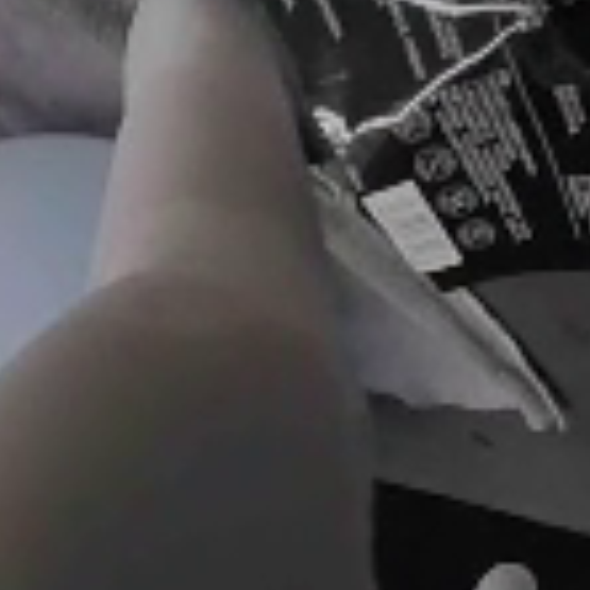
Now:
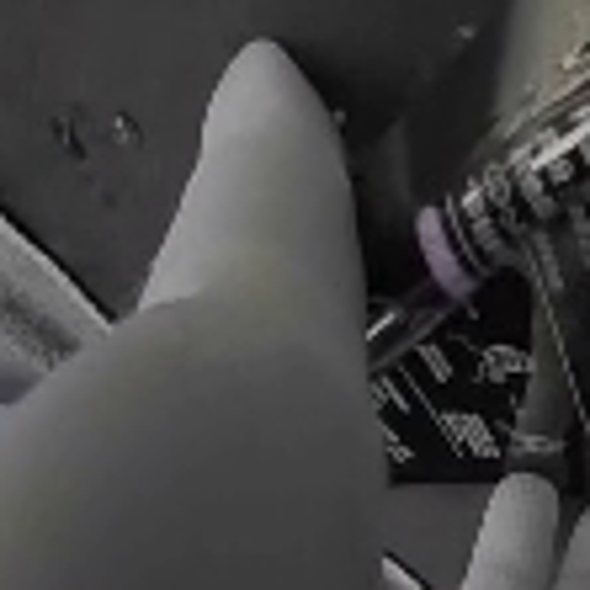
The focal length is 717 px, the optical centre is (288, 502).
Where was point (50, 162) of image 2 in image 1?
out of view
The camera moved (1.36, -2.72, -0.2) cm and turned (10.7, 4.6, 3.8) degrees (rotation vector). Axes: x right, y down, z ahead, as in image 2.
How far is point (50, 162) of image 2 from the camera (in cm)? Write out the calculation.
Match in image 1: out of view, so can't triangulate
Estimated depth: about 15.7 cm
